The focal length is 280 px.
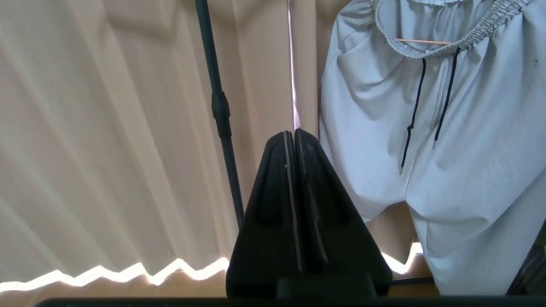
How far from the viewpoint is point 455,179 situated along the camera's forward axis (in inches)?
22.46

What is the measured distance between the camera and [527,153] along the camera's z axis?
1.551ft

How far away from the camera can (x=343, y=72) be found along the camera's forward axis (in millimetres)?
666

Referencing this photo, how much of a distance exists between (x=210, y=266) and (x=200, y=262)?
5.8 cm

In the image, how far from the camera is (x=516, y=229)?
53.3 centimetres

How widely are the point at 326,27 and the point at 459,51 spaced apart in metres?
0.30

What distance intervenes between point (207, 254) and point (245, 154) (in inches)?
20.83

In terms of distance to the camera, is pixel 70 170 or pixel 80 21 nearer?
pixel 80 21

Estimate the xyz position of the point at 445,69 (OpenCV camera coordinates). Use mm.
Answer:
(313, -150, 498)

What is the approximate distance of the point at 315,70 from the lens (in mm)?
675

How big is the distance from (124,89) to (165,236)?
24.01 inches

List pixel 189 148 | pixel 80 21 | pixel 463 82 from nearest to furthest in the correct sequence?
1. pixel 463 82
2. pixel 80 21
3. pixel 189 148

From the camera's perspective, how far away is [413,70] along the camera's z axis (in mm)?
552

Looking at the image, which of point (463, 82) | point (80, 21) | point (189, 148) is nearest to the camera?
point (463, 82)

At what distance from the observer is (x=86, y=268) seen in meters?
1.19

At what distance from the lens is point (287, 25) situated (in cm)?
63.9

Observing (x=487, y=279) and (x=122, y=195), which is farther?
(x=122, y=195)

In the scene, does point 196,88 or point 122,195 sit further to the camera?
point 122,195

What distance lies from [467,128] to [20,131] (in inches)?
44.72

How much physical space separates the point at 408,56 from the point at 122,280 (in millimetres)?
1358

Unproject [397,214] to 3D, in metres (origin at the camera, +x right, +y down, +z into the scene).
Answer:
(0.456, 0.223, 1.005)

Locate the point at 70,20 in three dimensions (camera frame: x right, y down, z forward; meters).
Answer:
(-0.472, -0.312, 0.651)

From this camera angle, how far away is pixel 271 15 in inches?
25.34
